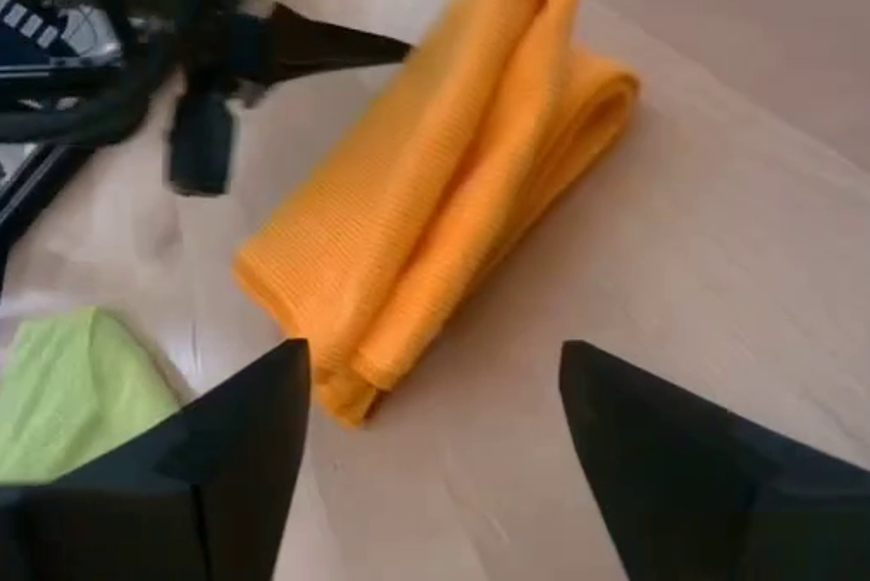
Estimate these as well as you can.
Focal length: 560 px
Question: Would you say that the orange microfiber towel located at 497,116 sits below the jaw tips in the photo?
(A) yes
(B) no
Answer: (B) no

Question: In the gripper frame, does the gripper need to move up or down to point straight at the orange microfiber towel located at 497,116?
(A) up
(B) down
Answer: (A) up

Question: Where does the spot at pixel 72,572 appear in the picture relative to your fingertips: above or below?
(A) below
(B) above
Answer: (A) below

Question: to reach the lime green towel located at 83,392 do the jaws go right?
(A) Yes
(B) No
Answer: (B) No

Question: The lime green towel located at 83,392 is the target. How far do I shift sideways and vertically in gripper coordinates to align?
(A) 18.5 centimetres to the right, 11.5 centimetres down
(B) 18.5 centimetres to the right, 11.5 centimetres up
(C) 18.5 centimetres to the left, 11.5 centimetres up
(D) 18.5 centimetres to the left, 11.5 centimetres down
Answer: (D) 18.5 centimetres to the left, 11.5 centimetres down

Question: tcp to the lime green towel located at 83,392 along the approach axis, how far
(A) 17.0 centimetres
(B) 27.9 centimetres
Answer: (A) 17.0 centimetres

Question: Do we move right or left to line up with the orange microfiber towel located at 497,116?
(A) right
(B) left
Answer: (A) right

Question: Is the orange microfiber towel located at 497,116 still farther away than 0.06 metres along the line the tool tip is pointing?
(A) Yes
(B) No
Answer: (A) Yes

